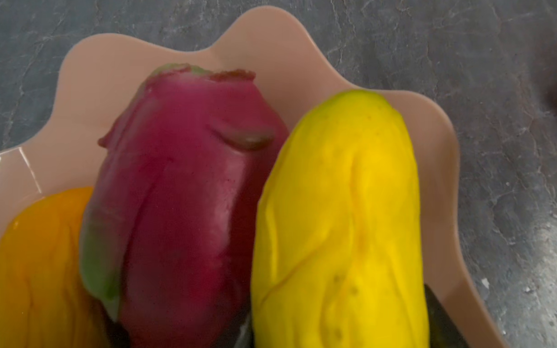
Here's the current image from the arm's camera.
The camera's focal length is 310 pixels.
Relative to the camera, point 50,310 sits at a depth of 15 centimetres.
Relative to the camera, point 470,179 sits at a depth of 17 centimetres.
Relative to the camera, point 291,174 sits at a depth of 8 centimetres.
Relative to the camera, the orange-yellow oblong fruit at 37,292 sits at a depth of 15 centimetres.
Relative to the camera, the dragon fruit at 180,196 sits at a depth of 11 centimetres.
